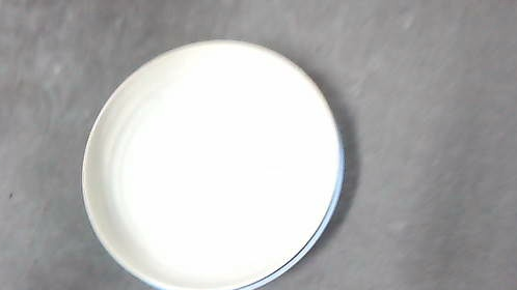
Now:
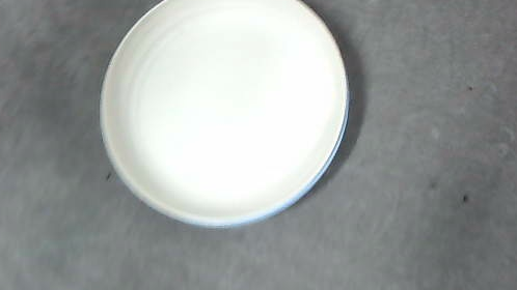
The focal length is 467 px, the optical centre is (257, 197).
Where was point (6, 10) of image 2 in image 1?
out of view
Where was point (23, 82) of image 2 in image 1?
out of view
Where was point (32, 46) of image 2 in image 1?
out of view
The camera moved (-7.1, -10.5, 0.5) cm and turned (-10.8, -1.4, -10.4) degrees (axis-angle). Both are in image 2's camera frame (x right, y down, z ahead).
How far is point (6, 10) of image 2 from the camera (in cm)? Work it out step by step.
In image 1: out of view, so can't triangulate
Depth ≈ 48.1 cm
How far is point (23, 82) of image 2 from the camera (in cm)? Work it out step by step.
In image 1: out of view, so can't triangulate
Depth ≈ 46.3 cm
